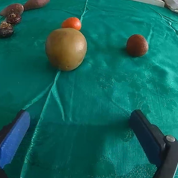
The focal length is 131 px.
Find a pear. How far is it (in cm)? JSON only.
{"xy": [66, 49], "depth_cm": 12.7}
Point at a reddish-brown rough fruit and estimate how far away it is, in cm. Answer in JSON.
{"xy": [137, 45], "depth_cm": 15.9}
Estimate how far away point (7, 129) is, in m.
0.076
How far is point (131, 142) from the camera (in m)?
0.096
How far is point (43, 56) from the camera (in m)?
0.176
